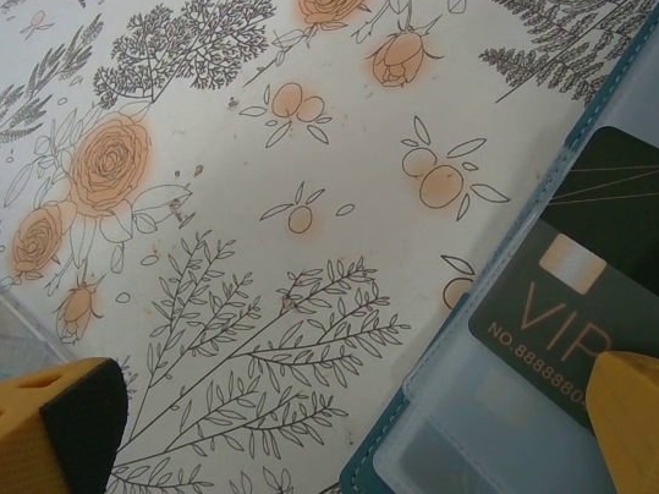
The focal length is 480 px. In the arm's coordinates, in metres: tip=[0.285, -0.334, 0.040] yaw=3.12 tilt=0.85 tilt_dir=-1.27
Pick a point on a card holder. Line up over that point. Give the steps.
Card holder: at (466, 427)
Where the gripper would land: (399, 378)
Gap right in the picture ~ 0.016 m
Gap up in the picture ~ -0.011 m
Picture right, in the arm's axes = (cos(yaw), sin(yaw)) = (cos(3.12), sin(3.12)) = (-1.000, 0.022)
Picture up, in the arm's axes = (-sin(yaw), cos(yaw)) = (-0.022, -1.000)
Move = gap right * picture right + gap up * picture up = 0.016 * (-1.000, 0.022) + (-0.011) * (-0.022, -1.000) = (-0.016, 0.011) m
Target = tip + move = (0.285, -0.334) + (-0.016, 0.011) = (0.269, -0.323) m
Length of the move = sqrt((-0.016)**2 + 0.011**2) = 0.019 m
Already lined up (within 0.02 m)? 0.019 < 0.02, so yes
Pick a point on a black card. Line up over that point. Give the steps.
Black card: at (626, 242)
Where the gripper would land: (399, 378)
Gap right in the picture ~ 0.054 m
Gap up in the picture ~ 0.026 m
Picture right, in the arm's axes = (cos(yaw), sin(yaw)) = (cos(3.12), sin(3.12)) = (-1.000, 0.022)
Picture up, in the arm's axes = (-sin(yaw), cos(yaw)) = (-0.022, -1.000)
Move = gap right * picture right + gap up * picture up = 0.054 * (-1.000, 0.022) + 0.026 * (-0.022, -1.000) = (-0.055, -0.025) m
Target = tip + move = (0.285, -0.334) + (-0.055, -0.025) = (0.230, -0.359) m
Length of the move = sqrt((-0.055)**2 + (-0.025)**2) = 0.060 m
Already lined up (within 0.02 m)? 0.060 >= 0.02, so no
